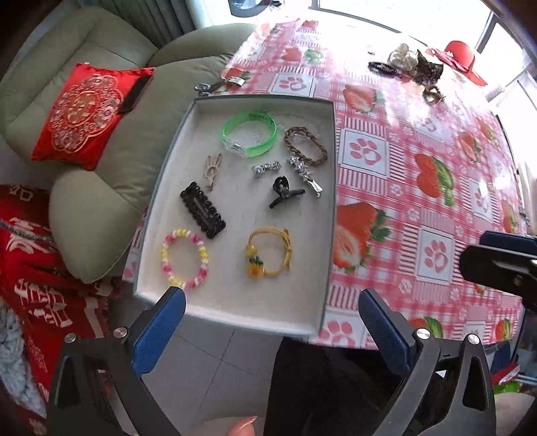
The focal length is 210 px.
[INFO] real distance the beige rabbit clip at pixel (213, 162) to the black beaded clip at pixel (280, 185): 4.0 in.
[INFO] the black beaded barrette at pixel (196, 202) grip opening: 1.2 in.
